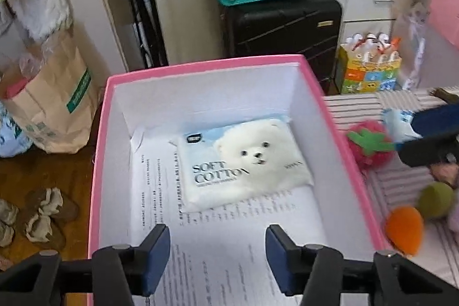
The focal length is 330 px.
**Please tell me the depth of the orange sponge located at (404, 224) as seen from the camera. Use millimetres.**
278

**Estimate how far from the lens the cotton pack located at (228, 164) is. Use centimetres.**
34.4

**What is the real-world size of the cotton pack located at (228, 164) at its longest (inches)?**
5.0

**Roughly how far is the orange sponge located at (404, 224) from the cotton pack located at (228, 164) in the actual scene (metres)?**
0.189

